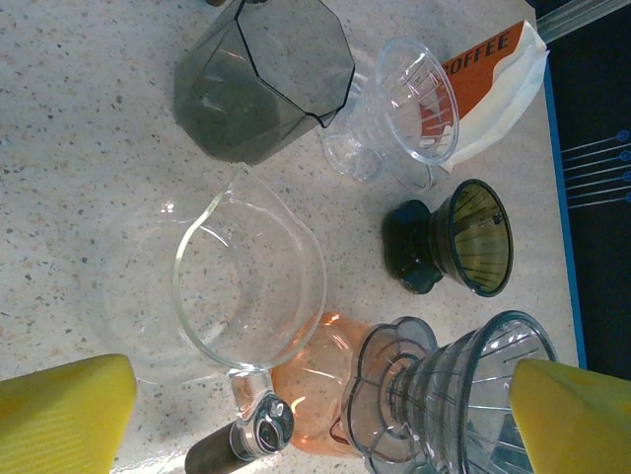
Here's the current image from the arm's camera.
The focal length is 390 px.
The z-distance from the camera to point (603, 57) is 69.9 centimetres.
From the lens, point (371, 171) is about 38.1 centimetres away.
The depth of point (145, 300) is 23.9 centimetres.
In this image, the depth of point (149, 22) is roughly 26.5 centimetres.
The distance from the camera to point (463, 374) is 16.1 centimetres.
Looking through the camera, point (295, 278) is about 31.0 centimetres away.
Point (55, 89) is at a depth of 22.5 centimetres.
